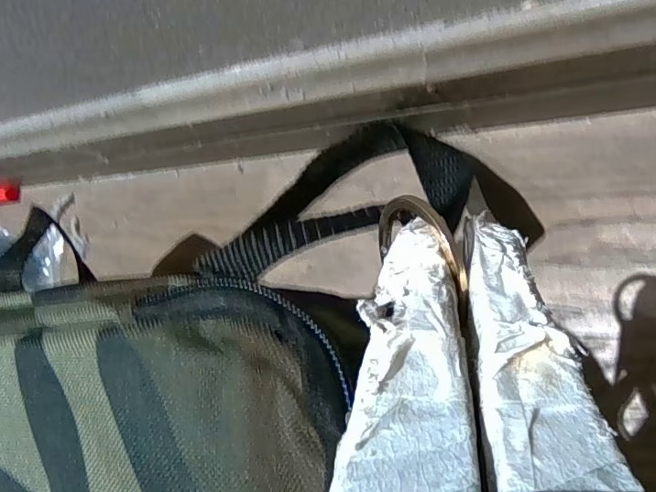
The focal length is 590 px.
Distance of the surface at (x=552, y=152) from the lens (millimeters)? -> ~268 mm
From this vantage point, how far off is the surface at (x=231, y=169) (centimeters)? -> ~38.6 cm
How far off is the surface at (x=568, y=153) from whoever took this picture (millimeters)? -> ~263 mm
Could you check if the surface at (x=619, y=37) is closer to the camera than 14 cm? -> No
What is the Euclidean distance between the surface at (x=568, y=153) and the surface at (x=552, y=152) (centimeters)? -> ~0.8 cm
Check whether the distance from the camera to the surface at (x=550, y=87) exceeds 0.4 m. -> No
